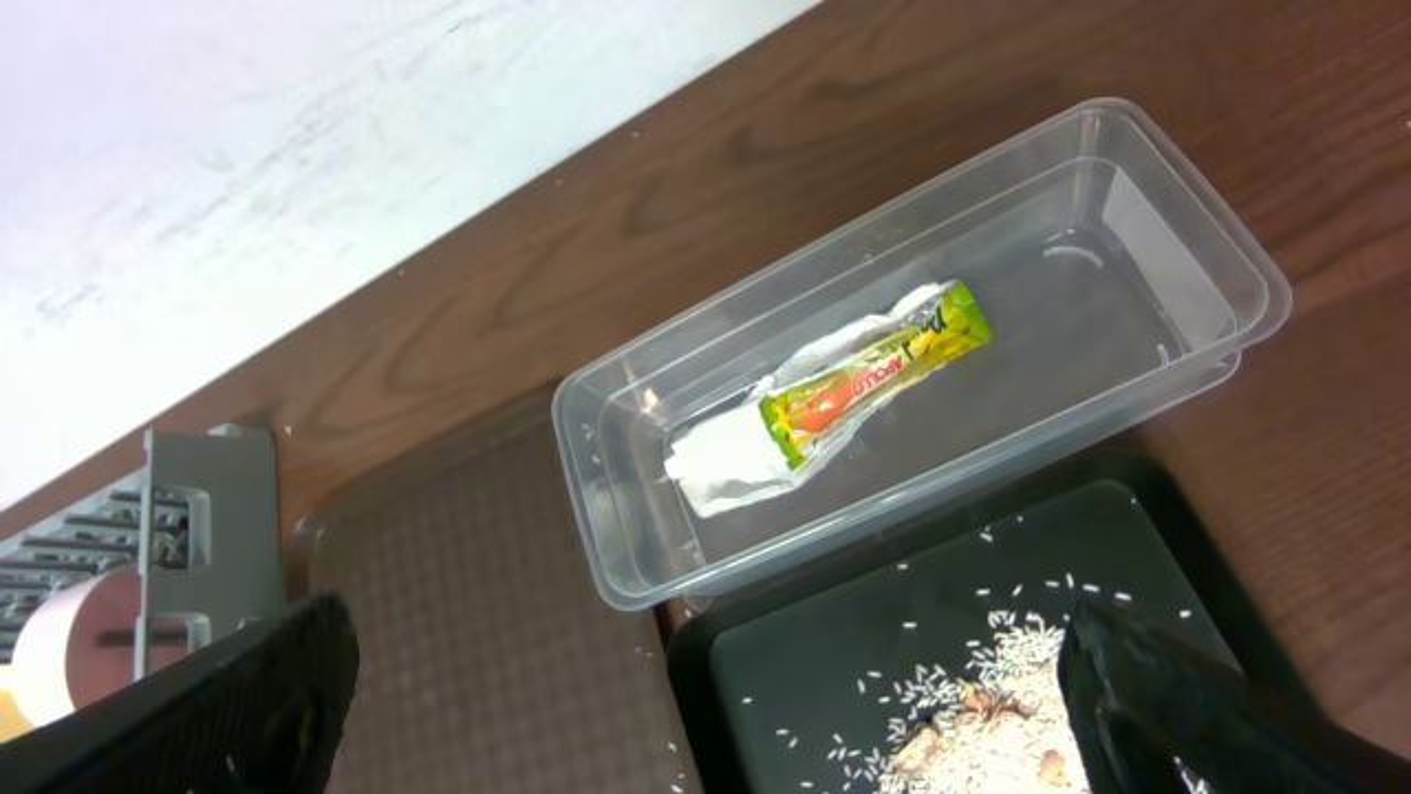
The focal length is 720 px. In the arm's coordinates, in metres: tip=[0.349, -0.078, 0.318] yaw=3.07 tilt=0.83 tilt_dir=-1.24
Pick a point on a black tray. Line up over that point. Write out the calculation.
Black tray: pixel (1094, 521)
Spot straight below the gripper: (942, 637)
Error right in the image ≈ 0.081 m
Error up in the image ≈ 0.057 m
Image right, in the arm's axes = (cos(yaw), sin(yaw)) = (cos(3.07), sin(3.07)) = (-0.997, 0.072)
Image up, in the arm's axes = (-sin(yaw), cos(yaw)) = (-0.072, -0.997)
Move = error right * image right + error up * image up = 0.081 * (-0.997, 0.072) + 0.057 * (-0.072, -0.997) = (-0.085, -0.051) m
New position = tip + move = (0.349, -0.078) + (-0.085, -0.051) = (0.264, -0.129) m
Length of the move = sqrt((-0.085)^2 + (-0.051)^2) = 0.099 m
Lined up to begin with (within 0.02 m)? 0.099 >= 0.02, so no
